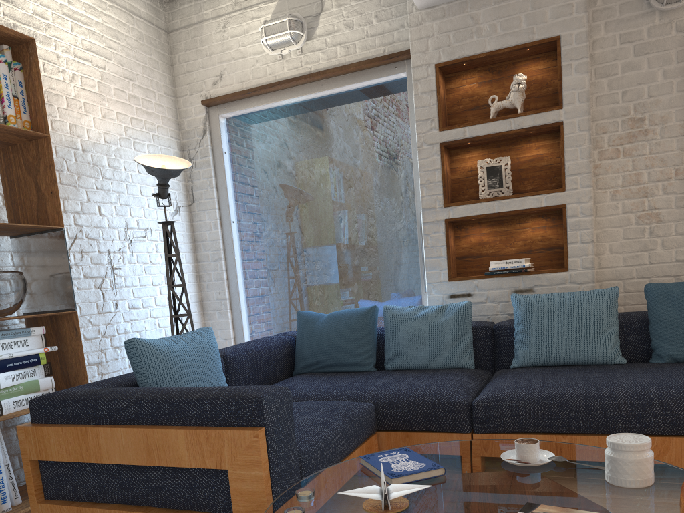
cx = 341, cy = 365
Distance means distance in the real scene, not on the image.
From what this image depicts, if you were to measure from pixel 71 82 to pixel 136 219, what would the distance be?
0.85 meters

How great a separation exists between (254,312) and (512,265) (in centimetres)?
196

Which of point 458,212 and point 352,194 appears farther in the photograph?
point 352,194

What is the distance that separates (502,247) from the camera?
3568 millimetres

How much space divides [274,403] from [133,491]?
0.63 m

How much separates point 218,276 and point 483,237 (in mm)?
1966

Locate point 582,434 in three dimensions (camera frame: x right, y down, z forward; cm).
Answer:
(100, 29, 242)

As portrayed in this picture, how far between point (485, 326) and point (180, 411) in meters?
1.94

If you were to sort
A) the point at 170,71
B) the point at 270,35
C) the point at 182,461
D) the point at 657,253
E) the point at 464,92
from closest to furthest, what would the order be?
the point at 182,461
the point at 657,253
the point at 464,92
the point at 270,35
the point at 170,71

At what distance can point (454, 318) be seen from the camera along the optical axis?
10.5 feet

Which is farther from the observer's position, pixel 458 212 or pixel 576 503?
pixel 458 212

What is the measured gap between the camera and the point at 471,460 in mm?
1678

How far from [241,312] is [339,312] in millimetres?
1160

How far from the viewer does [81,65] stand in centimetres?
345

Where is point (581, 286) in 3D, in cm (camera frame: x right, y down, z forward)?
(135, -44, 328)

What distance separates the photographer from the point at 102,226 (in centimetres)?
357

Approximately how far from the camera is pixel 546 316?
9.78 feet

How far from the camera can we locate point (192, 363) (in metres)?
2.49

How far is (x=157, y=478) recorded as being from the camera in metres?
1.96

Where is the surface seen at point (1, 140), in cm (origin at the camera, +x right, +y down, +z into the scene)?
(-159, -105, 272)

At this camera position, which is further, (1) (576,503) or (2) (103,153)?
(2) (103,153)

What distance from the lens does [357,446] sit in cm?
250

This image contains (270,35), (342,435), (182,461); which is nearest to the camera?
(182,461)
